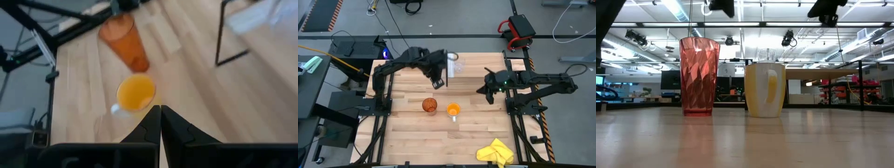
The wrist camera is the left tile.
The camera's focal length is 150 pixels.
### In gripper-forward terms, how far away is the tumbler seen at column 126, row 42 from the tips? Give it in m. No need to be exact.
0.25 m.

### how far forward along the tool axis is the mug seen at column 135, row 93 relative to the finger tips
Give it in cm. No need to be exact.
21 cm.

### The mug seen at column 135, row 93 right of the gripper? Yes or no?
No.

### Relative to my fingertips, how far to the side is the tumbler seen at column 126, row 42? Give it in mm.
Left by 58 mm.

